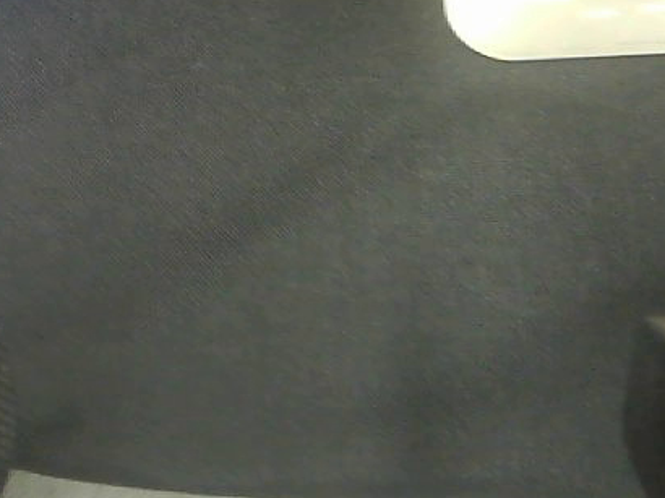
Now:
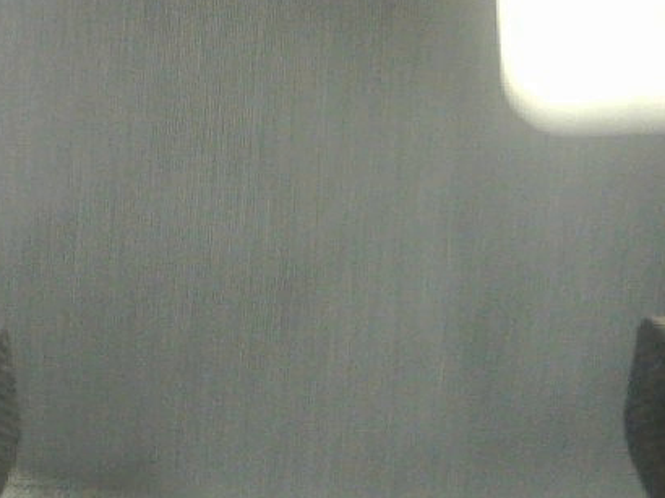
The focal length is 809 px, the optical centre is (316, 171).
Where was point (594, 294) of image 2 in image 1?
[537, 238]
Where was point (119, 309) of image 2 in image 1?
[49, 259]
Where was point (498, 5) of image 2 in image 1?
out of view
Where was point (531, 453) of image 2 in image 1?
[477, 396]
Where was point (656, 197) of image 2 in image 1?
[593, 147]
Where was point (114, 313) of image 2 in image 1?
[43, 264]
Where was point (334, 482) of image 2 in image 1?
[271, 432]
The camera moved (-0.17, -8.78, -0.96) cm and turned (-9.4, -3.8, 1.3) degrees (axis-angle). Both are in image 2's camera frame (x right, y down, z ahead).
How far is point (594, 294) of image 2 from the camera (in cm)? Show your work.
In image 1: (537, 238)
Lens distortion: small
Corrected for the turn = (537, 238) rotated by (9.4, 3.8, -1.3) degrees = (596, 99)
Parallax in y = 99 − 294 = -195 px
Pixels from centre = 99 − 171 = -72 px
Depth = (focal length × move down − pixels from centre × move ahead) ÷ parallax = (809 × (-8.78) − (-72) × (-0.96)) ÷ (-195) = (-7103.02 − 69.12) ÷ (-195) = -7172.14 ÷ (-195) = 36.8 cm
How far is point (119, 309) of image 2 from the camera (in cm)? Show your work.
In image 1: (49, 259)
Lens distortion: small
Corrected for the turn = (49, 259) rotated by (9.4, 3.8, -1.3) degrees = (109, 131)
Parallax in y = 131 − 309 = -178 px
Pixels from centre = 131 − 171 = -40 px
Depth = (focal length × move down − pixels from centre × move ahead) ÷ parallax = (809 × (-8.78) − (-40) × (-0.96)) ÷ (-178) = (-7103.02 − 38.4) ÷ (-178) = -7141.42 ÷ (-178) = 40.1 cm
